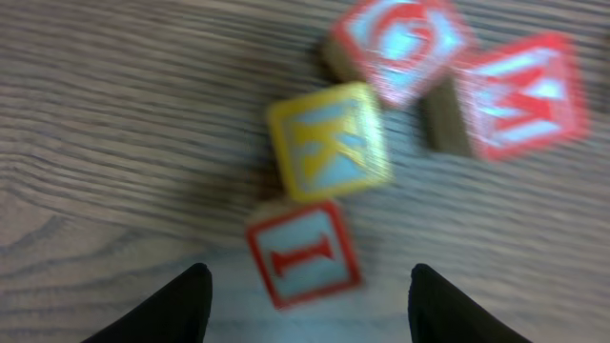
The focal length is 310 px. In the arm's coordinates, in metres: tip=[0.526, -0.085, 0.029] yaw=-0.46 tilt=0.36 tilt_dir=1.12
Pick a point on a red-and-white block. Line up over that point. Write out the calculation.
Red-and-white block: at (299, 239)
Where the gripper would land: (302, 281)
Offset right in the picture ≈ -0.001 m
Offset up in the picture ≈ 0.014 m
Picture right, in the arm's axes = (cos(yaw), sin(yaw)) = (cos(-0.46), sin(-0.46)) = (0.896, -0.444)
Picture up, in the arm's axes = (-sin(yaw), cos(yaw)) = (0.444, 0.896)
Move = offset right * picture right + offset up * picture up = -0.001 * (0.896, -0.444) + 0.014 * (0.444, 0.896) = (0.005, 0.013) m
Target = tip + move = (0.526, -0.085) + (0.005, 0.013) = (0.531, -0.072) m
Distance to move = sqrt(0.005^2 + 0.013^2) = 0.014 m
Lined up before the move (within 0.02 m)? 0.014 < 0.02, so yes
